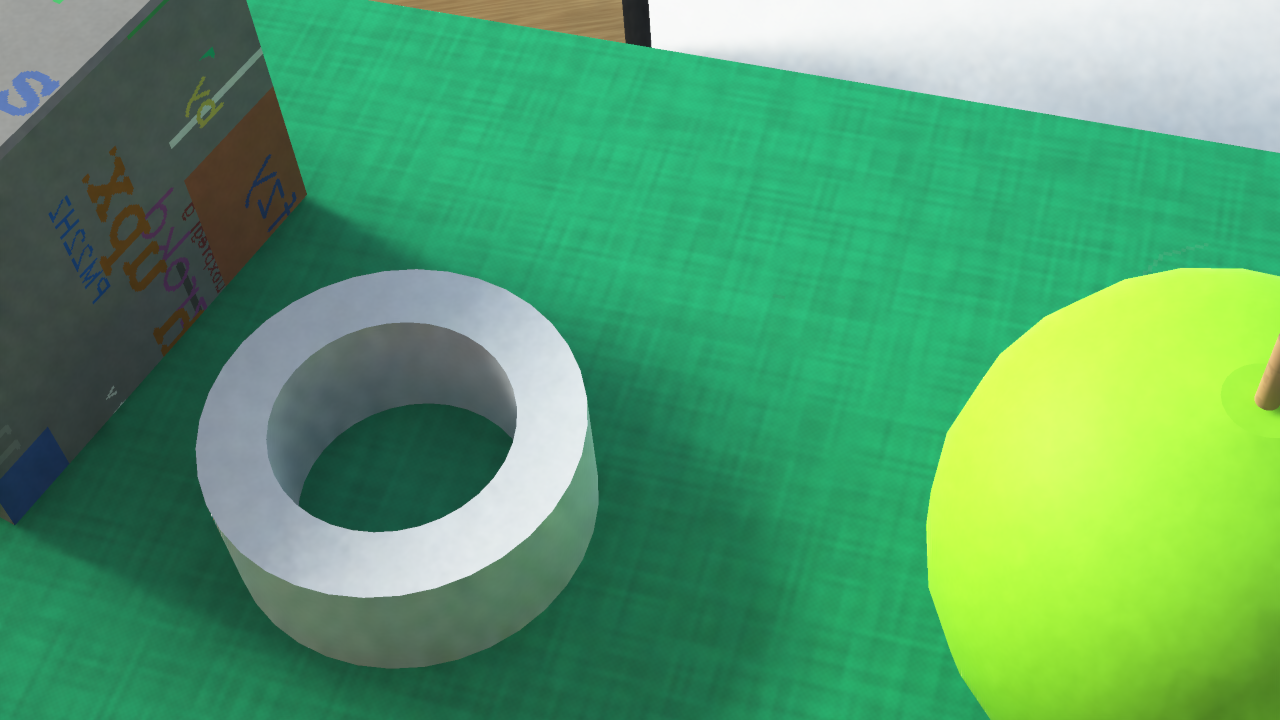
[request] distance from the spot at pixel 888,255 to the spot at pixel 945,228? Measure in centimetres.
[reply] 1.0
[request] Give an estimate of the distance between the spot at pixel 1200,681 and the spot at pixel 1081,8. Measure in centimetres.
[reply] 129.7
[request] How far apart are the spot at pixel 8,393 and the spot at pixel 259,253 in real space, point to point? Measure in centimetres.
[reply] 5.0
